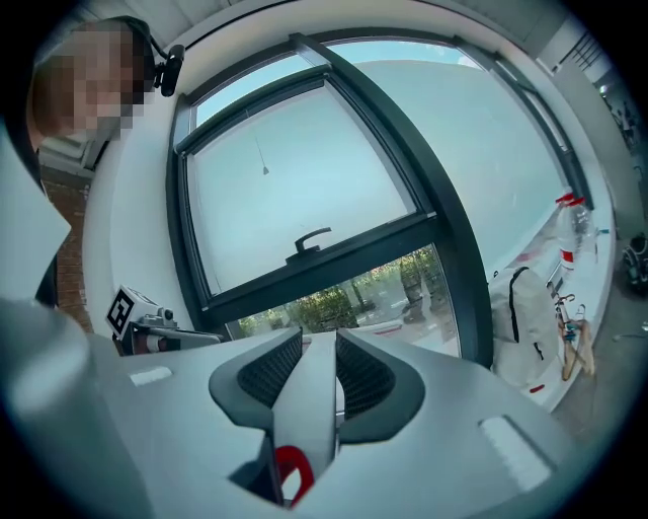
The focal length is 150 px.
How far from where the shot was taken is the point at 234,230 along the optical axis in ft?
1.795

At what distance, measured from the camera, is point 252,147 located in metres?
0.552

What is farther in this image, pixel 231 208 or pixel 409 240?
pixel 231 208

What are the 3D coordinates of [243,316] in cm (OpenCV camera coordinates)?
(-28.1, 22.2, 48.8)

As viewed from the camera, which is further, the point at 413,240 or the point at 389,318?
the point at 389,318

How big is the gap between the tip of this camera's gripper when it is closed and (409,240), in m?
0.417

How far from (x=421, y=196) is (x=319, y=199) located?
0.329 meters

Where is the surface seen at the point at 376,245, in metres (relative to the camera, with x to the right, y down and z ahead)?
(0.158, -0.026, 0.432)

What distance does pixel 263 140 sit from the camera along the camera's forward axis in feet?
1.792

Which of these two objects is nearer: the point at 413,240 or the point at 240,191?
the point at 413,240

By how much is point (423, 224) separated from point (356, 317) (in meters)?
0.399

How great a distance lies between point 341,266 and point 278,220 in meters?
0.274

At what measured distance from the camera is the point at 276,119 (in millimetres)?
543

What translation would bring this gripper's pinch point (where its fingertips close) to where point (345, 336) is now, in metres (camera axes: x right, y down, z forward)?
(0.022, -0.002, -0.019)

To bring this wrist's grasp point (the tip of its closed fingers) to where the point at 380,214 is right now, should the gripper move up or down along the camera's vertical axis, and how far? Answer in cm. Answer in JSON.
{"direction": "up", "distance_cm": 18.7}

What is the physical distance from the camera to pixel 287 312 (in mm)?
578

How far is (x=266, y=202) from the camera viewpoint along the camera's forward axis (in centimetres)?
53.3

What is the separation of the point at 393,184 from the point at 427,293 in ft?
1.380

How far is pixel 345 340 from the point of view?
0.280 ft

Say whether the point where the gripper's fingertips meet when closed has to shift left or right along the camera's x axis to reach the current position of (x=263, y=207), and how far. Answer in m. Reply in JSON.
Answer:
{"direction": "left", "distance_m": 0.211}

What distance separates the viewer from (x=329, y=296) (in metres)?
0.556

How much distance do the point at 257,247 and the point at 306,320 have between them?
335 millimetres

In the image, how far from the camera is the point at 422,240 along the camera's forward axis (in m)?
0.407

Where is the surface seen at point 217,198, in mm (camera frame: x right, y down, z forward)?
(-456, -245, 564)

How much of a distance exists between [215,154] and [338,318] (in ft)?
3.097
